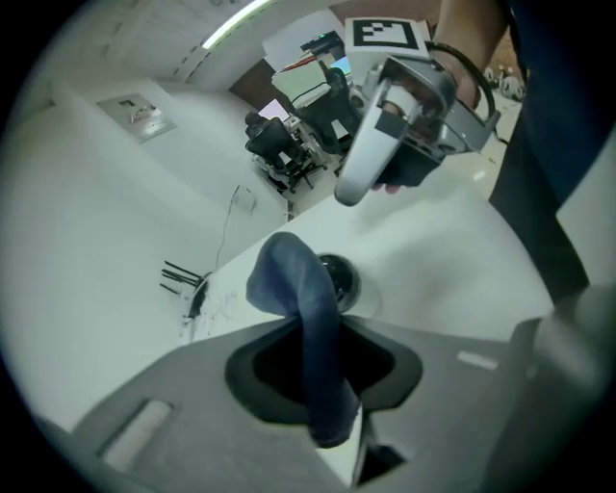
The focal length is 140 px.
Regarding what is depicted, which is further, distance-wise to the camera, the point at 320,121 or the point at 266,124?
the point at 266,124

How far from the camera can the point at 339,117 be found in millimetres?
937

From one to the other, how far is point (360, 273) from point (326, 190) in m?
1.64

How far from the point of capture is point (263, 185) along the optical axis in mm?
1607

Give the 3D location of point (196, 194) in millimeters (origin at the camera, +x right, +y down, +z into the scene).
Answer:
(-782, -342, 794)

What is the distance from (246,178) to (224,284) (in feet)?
4.20

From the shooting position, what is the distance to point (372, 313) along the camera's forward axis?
187mm

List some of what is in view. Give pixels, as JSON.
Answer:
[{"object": "dark blue cloth", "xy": [299, 288]}]

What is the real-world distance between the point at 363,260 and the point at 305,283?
6.51 inches

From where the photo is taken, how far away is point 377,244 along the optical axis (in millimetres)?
234

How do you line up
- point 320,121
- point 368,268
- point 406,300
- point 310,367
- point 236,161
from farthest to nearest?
point 236,161 > point 320,121 > point 368,268 > point 406,300 > point 310,367

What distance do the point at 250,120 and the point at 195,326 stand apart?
198.5cm

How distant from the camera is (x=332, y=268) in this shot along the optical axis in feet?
0.45

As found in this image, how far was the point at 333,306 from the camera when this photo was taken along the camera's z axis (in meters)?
0.09

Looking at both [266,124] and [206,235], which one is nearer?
[206,235]

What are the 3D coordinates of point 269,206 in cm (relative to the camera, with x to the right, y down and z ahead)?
(-46.6, -41.5, 150.8)

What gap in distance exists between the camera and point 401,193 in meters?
0.24

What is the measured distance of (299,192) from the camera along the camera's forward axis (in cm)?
205.4
